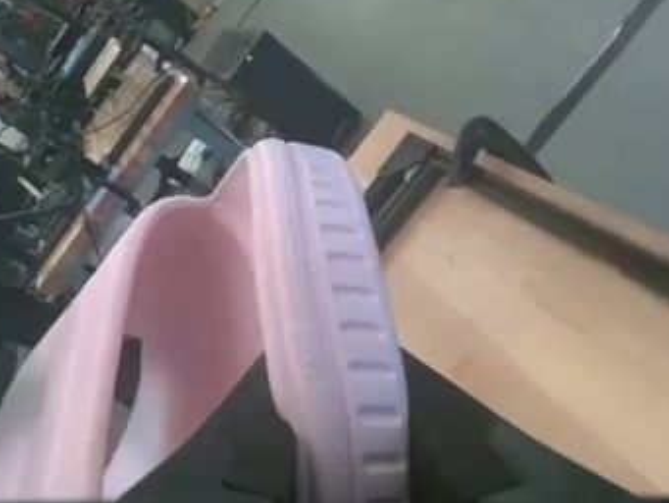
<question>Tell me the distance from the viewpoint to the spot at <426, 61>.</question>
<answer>About 2634 millimetres.</answer>
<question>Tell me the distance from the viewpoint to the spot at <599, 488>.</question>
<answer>About 62 millimetres.</answer>
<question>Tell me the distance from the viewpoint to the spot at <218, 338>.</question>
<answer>About 165 millimetres.</answer>
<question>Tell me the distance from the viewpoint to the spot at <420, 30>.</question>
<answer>About 2791 millimetres.</answer>
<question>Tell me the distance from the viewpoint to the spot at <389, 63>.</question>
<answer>About 2869 millimetres.</answer>
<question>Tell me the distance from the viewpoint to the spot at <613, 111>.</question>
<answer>About 1735 millimetres.</answer>
